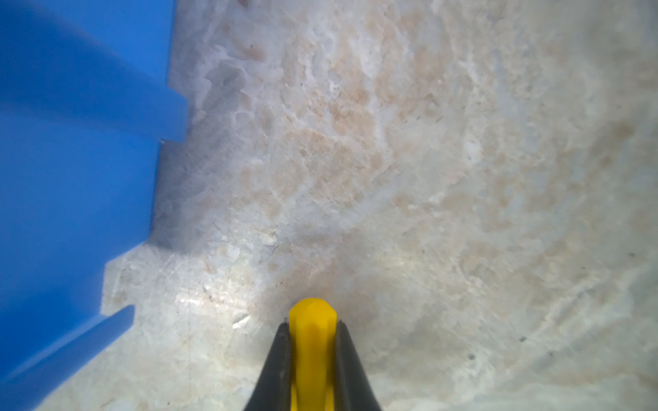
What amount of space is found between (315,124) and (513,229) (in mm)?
87

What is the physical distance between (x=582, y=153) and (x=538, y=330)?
68 millimetres

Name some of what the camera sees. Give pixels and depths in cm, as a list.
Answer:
- screwdriver (313, 350): 8.3 cm

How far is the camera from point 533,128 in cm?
8.6

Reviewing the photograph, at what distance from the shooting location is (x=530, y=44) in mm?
82

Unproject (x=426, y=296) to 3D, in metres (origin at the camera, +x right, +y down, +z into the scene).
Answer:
(0.047, 0.036, 0.096)

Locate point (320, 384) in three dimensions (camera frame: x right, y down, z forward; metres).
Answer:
(0.003, 0.059, 0.081)

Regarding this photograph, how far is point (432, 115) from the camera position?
0.086 metres

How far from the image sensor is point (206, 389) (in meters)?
0.106

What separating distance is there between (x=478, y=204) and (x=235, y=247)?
0.098 m

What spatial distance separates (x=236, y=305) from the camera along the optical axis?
0.100 m

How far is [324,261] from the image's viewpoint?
95 millimetres

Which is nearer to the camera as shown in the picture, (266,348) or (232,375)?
(266,348)

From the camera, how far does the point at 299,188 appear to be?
0.092m

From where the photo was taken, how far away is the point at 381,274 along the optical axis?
9.6cm

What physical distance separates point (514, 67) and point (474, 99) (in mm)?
17
